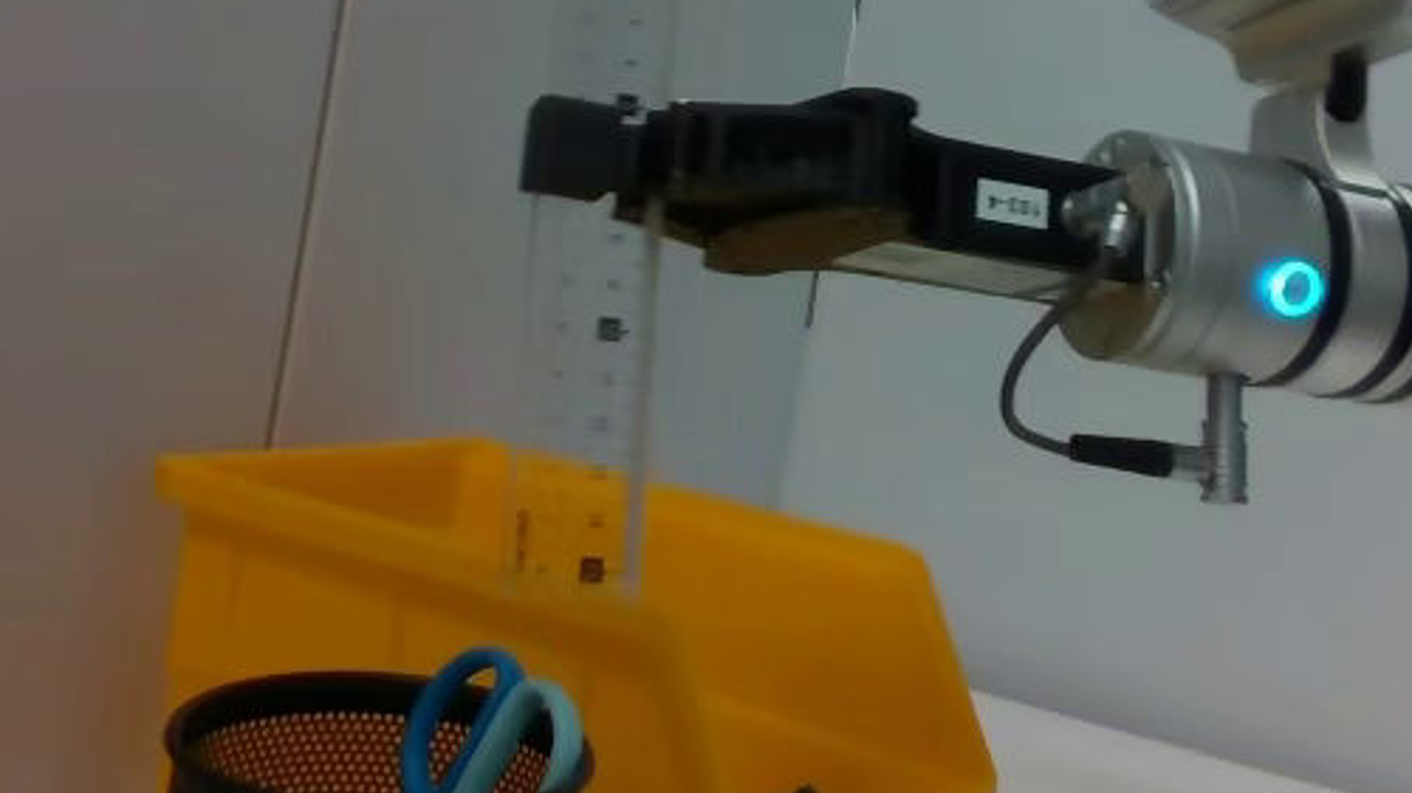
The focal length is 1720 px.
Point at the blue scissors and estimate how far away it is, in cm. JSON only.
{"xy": [521, 701], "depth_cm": 35.5}
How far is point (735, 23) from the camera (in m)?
0.811
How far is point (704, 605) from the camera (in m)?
0.552
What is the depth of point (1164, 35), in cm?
85.1
